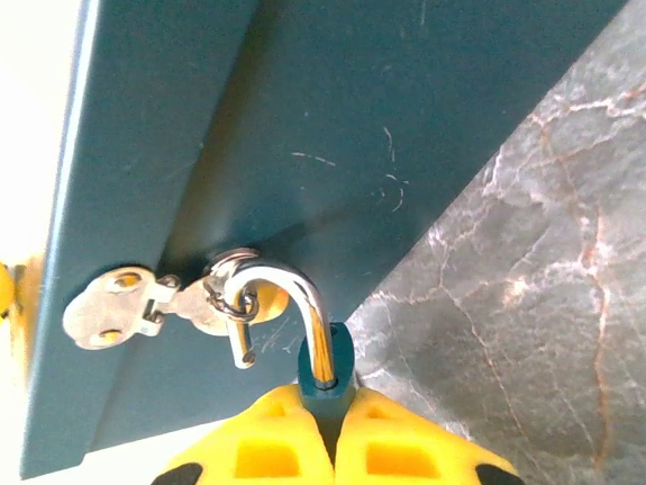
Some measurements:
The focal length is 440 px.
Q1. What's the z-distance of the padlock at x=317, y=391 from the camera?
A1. 8.0 centimeters.

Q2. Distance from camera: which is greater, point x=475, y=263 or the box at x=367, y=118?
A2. Point x=475, y=263.

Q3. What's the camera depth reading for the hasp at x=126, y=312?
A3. 7.2 centimeters.

